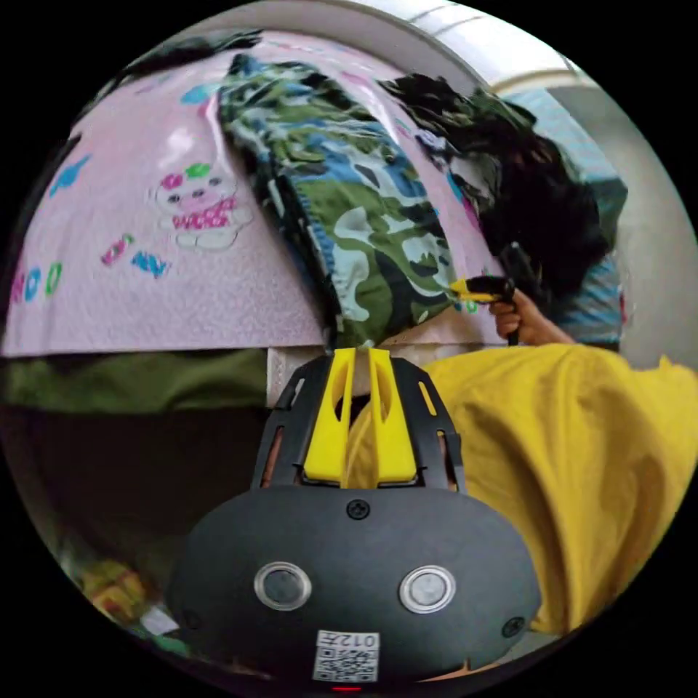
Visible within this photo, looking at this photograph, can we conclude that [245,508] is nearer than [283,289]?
Yes

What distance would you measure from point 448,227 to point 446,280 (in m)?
0.245

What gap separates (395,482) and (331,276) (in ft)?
0.611

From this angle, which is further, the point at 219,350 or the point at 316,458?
the point at 219,350

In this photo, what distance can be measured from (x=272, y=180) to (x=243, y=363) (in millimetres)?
226

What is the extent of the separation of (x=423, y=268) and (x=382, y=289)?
0.142 m

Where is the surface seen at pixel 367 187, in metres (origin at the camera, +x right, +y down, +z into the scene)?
(0.025, -0.262, 0.256)

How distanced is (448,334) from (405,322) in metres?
0.212

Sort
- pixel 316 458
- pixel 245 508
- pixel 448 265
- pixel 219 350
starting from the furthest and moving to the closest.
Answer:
pixel 448 265, pixel 219 350, pixel 316 458, pixel 245 508

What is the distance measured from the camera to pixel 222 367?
0.196 meters

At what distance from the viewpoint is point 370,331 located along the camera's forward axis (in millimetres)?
237

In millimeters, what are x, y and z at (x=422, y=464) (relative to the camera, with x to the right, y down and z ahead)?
(25, 39, 63)

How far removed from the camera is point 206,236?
7.17 inches

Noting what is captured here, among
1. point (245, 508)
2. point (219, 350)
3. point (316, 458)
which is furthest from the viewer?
point (219, 350)

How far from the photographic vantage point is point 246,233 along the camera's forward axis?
209 mm

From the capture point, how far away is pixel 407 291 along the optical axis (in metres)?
0.261

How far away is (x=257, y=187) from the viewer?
0.204m

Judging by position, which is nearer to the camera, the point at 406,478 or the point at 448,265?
the point at 406,478

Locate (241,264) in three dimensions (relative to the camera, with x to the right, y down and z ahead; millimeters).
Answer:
(-131, -107, 207)

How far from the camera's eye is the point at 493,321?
599 mm

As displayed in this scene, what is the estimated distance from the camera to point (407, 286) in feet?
0.860

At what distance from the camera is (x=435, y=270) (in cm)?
34.5

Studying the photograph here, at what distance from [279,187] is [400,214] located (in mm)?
219
